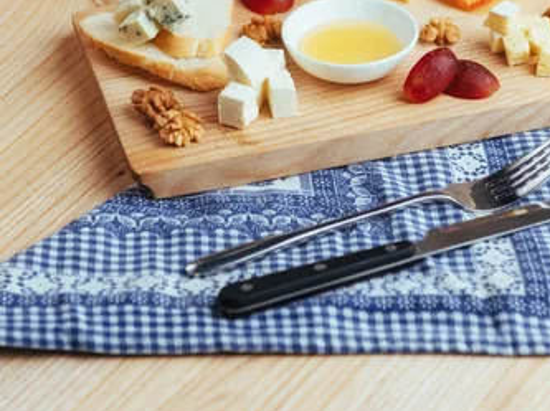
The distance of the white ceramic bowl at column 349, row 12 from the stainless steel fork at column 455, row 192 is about 14.6 cm.
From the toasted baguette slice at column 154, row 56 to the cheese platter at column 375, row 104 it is 11.8 cm.
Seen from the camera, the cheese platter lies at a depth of 97.3 cm.
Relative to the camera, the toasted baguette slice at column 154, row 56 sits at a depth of 98.6 cm.
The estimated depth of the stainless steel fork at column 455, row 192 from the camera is 92.1 cm.
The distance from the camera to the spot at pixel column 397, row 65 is 98.8 cm.
